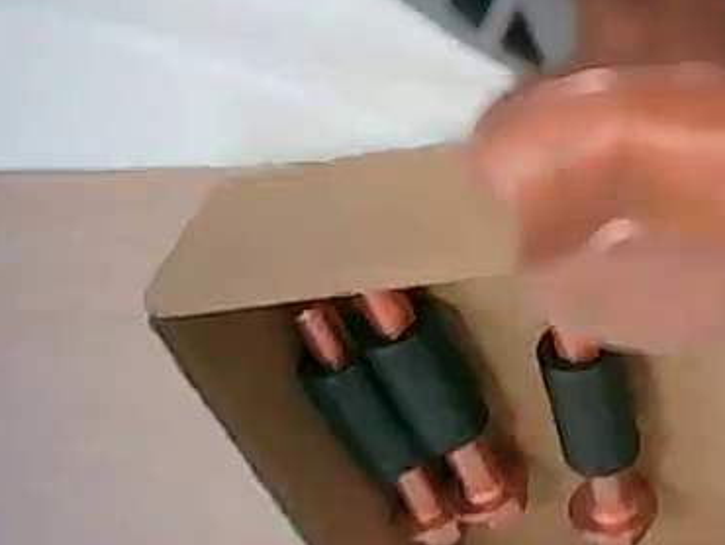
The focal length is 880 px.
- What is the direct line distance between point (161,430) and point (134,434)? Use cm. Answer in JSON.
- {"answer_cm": 1.1}
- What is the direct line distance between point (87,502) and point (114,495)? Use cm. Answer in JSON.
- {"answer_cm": 1.1}
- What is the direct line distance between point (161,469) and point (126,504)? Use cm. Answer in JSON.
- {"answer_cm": 2.1}
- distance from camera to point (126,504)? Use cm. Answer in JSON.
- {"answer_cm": 34.5}
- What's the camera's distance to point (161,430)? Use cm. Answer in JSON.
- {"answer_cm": 33.5}
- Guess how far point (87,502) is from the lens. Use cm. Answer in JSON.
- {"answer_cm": 34.7}
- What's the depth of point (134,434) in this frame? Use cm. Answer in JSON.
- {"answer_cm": 33.7}
